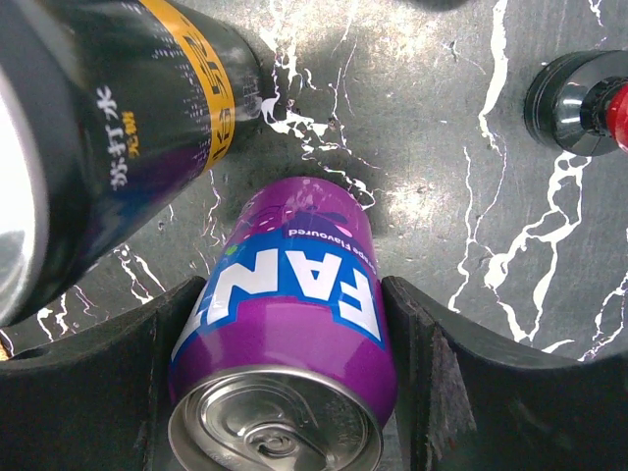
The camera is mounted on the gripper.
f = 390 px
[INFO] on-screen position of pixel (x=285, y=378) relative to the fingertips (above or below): below
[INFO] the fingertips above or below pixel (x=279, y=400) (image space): above
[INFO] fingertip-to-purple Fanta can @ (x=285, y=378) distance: 6.6 cm
